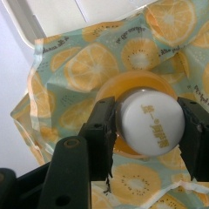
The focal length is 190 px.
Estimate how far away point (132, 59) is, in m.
0.189
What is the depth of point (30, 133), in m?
0.199
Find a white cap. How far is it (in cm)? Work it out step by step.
Location: (151, 122)
Edge pixels: (150, 89), (150, 156)
Span in pixels = 156 − 89 = 67 px
Real span ≈ 3.2 cm
Depth = focal length × real span / span in pixels = 190 × 3.2 / 67 = 9.1 cm
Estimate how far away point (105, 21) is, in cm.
23.8
